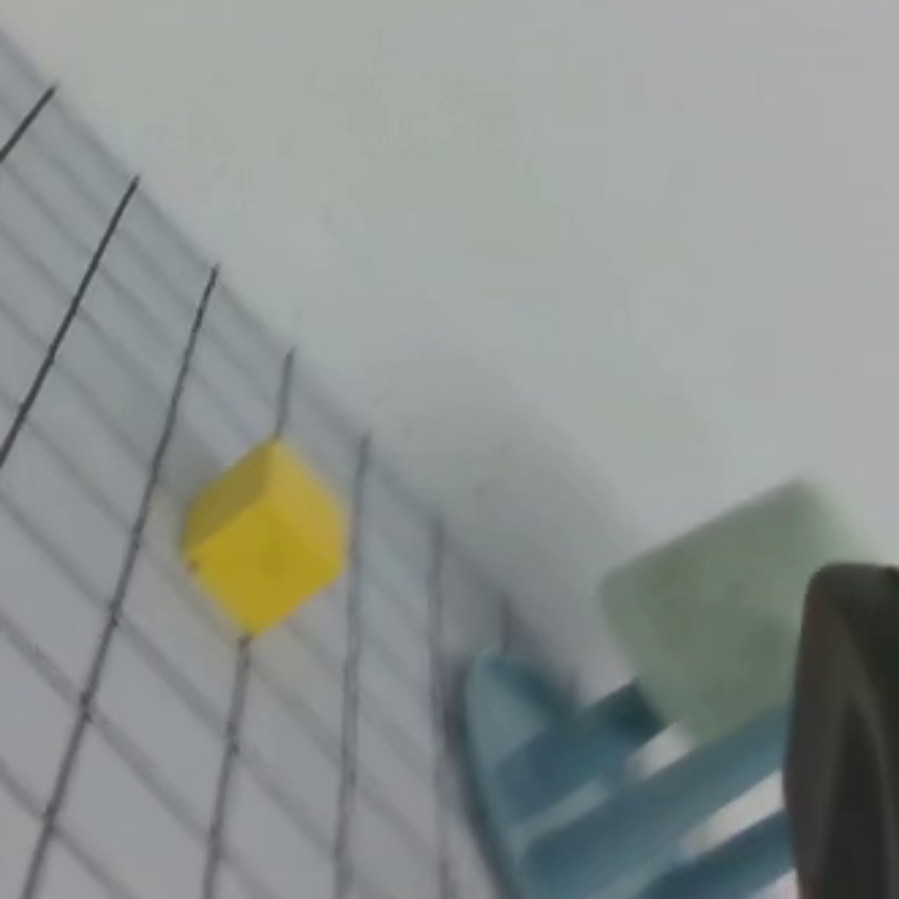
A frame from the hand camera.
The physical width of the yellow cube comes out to 4.8 centimeters.
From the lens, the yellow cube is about 48.3 centimeters away.
